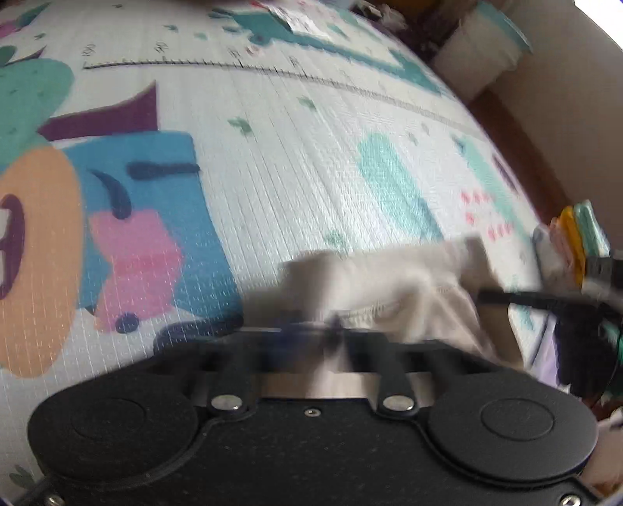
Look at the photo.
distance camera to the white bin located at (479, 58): 39 in.
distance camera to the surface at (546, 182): 44 in.
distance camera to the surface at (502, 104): 47 in.
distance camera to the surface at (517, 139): 47 in.
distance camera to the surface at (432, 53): 46 in.
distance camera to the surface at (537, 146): 43 in.
